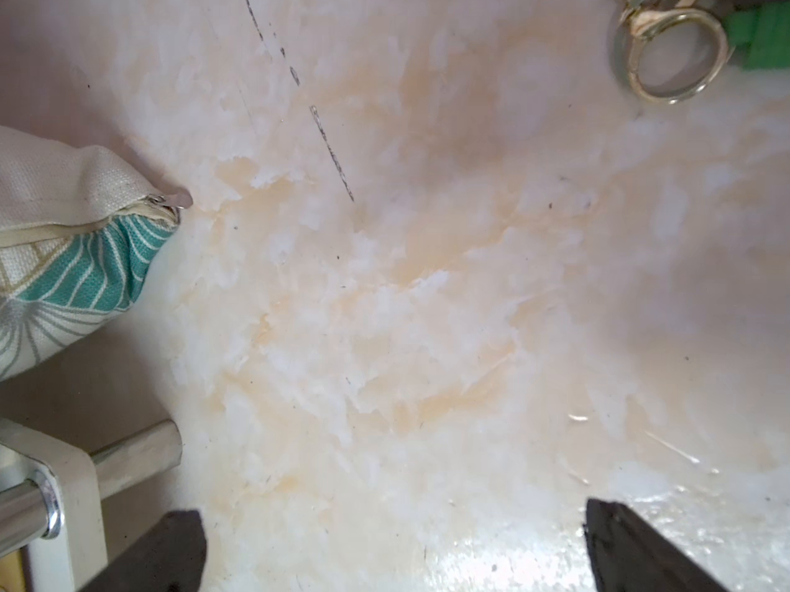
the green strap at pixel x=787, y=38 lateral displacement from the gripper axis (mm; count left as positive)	-96
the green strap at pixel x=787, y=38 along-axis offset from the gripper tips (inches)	2.2
